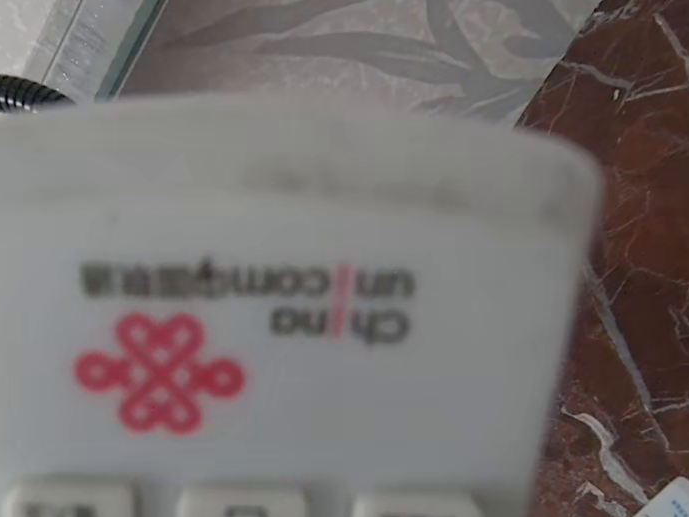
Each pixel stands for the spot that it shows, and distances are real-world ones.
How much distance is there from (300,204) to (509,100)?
2.371 feet

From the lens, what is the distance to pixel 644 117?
0.544m

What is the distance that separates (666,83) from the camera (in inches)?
21.37

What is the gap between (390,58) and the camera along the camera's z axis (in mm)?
692

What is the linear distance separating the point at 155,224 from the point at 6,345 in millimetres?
14

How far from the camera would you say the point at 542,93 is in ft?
2.166

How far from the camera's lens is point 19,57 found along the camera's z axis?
59.4cm

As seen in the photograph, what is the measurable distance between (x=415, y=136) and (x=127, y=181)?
0.74 inches

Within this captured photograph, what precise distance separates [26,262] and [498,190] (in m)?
0.032

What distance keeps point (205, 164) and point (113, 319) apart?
0.039ft

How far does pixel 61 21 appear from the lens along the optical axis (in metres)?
0.545

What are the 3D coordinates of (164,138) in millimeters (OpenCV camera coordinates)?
(-12, -7, 43)

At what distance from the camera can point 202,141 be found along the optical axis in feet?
0.144

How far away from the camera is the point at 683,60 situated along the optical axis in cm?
54.0

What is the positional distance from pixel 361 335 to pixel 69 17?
0.559 metres

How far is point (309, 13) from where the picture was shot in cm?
65.8

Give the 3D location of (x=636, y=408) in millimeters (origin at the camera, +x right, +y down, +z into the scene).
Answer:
(166, 86, 428)

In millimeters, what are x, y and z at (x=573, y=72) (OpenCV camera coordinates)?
(185, -142, 641)
